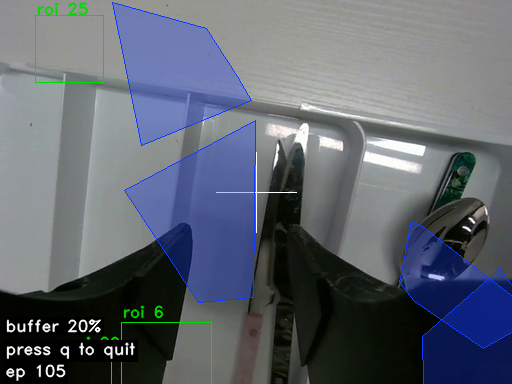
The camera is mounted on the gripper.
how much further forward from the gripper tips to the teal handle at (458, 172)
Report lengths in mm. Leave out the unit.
51
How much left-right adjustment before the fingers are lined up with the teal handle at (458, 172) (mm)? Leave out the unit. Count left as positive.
-133
